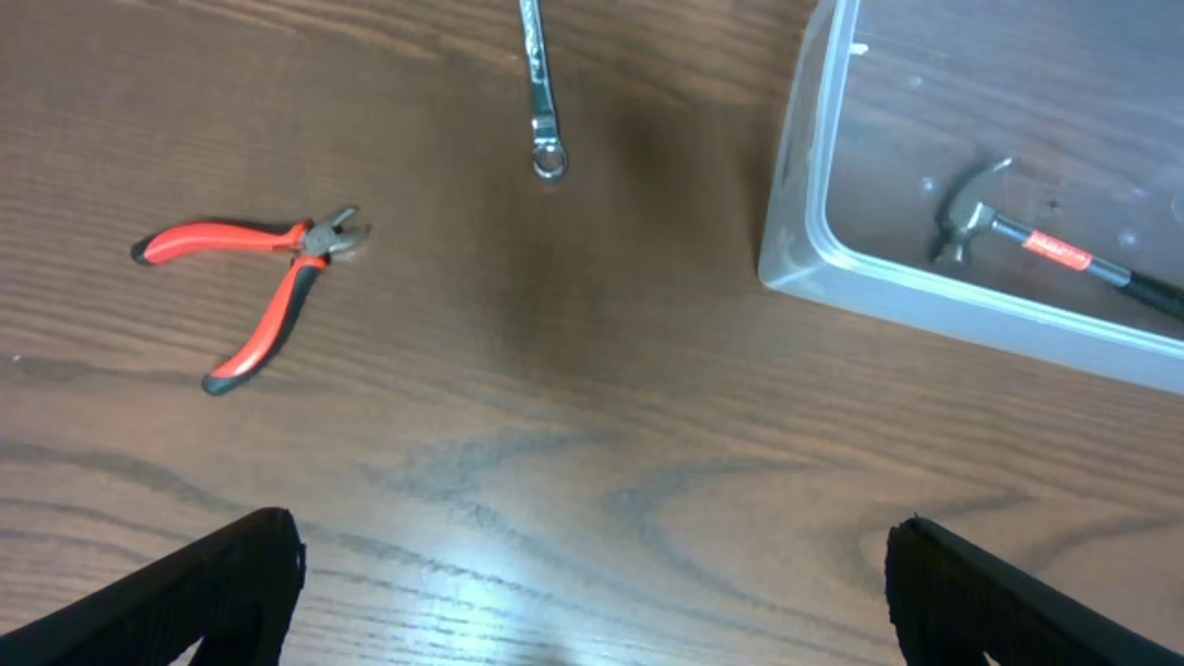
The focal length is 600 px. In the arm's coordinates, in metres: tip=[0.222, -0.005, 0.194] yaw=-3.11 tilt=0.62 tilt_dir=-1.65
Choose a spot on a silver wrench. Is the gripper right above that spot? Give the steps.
Silver wrench: pixel (544, 121)
Going straight down, the gripper lands at: (559, 467)
Gap right in the image ≈ -0.011 m
Gap up in the image ≈ 0.177 m
Image right, in the arm's axes = (cos(yaw), sin(yaw)) = (cos(-3.11), sin(-3.11)) = (-1.000, -0.032)
Image up, in the arm's axes = (-sin(yaw), cos(yaw)) = (0.032, -1.000)
Move = gap right × image right + gap up × image up = -0.011 × (-1.000, -0.032) + 0.177 × (0.032, -1.000) = (0.017, -0.177) m
Goal = tip + move = (0.222, -0.005) + (0.017, -0.177) = (0.239, -0.182) m
Distance to move = √(0.017² + (-0.177)²) = 0.178 m
Lined up (within 0.02 m)? 0.178 ≥ 0.02, so no
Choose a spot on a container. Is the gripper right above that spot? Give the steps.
Container: pixel (948, 84)
Going straight down, the gripper lands at: (559, 467)
Gap right in the image ≈ 0.216 m
Gap up in the image ≈ 0.214 m
Image right, in the arm's axes = (cos(yaw), sin(yaw)) = (cos(-3.11), sin(-3.11)) = (-1.000, -0.032)
Image up, in the arm's axes = (-sin(yaw), cos(yaw)) = (0.032, -1.000)
Move = gap right × image right + gap up × image up = 0.216 × (-1.000, -0.032) + 0.214 × (0.032, -1.000) = (-0.209, -0.221) m
Goal = tip + move = (0.222, -0.005) + (-0.209, -0.221) = (0.013, -0.226) m
Distance to move = √((-0.209)² + (-0.221)²) = 0.304 m
Lined up (within 0.02 m)? 0.304 ≥ 0.02, so no
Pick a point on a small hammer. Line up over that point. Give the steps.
Small hammer: pixel (968, 219)
Going straight down, the gripper lands at: (559, 467)
Gap right in the image ≈ 0.217 m
Gap up in the image ≈ 0.132 m
Image right, in the arm's axes = (cos(yaw), sin(yaw)) = (cos(-3.11), sin(-3.11)) = (-1.000, -0.032)
Image up, in the arm's axes = (-sin(yaw), cos(yaw)) = (0.032, -1.000)
Move = gap right × image right + gap up × image up = 0.217 × (-1.000, -0.032) + 0.132 × (0.032, -1.000) = (-0.213, -0.139) m
Goal = tip + move = (0.222, -0.005) + (-0.213, -0.139) = (0.009, -0.144) m
Distance to move = √((-0.213)² + (-0.139)²) = 0.254 m
Lined up already (within 0.02 m)? 0.254 ≥ 0.02, so no
